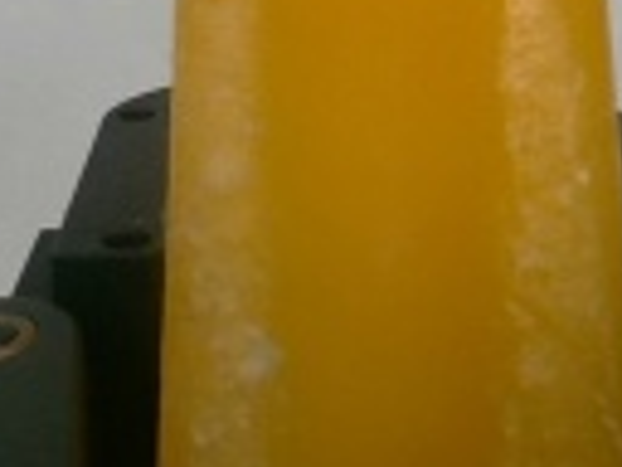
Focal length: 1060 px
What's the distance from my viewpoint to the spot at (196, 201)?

I'd say 76 millimeters.

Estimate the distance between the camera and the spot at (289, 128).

75 millimeters or so.

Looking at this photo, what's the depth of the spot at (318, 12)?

Roughly 77 millimeters.

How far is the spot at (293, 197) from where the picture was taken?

Around 74 millimeters.

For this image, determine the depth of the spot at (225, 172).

76 millimeters, roughly.

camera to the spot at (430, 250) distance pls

It's 73 millimeters away.

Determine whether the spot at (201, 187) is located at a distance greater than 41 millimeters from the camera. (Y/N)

Y.

